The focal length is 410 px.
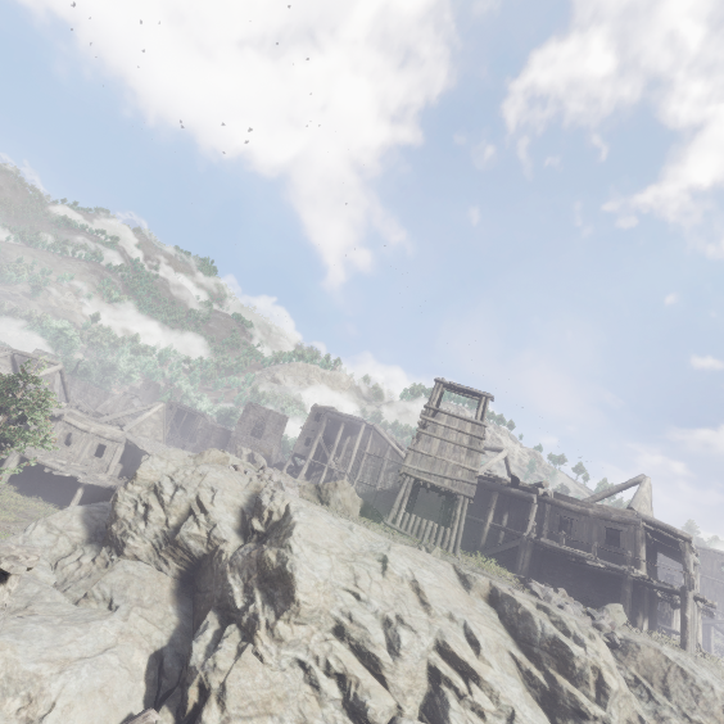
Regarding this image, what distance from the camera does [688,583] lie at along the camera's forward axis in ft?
62.6

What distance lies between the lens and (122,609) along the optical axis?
12.3 metres

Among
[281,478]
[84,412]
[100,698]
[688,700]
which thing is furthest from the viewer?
[84,412]

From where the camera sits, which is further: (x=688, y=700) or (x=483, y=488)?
(x=483, y=488)

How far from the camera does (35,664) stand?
918cm

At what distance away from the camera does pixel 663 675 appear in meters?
13.6

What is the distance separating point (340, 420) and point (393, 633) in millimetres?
31850

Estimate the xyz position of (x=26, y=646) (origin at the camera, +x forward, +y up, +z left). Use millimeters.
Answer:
(9395, -6673, 7830)

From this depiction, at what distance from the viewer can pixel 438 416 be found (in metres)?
22.3

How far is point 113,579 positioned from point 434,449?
1473 cm

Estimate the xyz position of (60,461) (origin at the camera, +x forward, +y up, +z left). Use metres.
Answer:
(26.67, -6.76, 20.02)

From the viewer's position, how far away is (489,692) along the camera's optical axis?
11.2 m

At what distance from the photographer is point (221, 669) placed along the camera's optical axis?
9.91 m

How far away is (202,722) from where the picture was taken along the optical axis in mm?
9174

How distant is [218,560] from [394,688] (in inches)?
249

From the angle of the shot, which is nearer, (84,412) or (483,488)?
(483,488)

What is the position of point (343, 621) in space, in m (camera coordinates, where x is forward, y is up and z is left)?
(11.33, -7.16, 0.53)

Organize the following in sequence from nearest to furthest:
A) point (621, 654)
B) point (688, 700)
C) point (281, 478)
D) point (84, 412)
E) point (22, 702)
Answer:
point (22, 702) → point (688, 700) → point (621, 654) → point (281, 478) → point (84, 412)

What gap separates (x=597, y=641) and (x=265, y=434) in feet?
153

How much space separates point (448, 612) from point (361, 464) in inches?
1191

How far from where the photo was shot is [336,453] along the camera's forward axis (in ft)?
145

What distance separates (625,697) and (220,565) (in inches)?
498

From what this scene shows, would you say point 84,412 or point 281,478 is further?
point 84,412
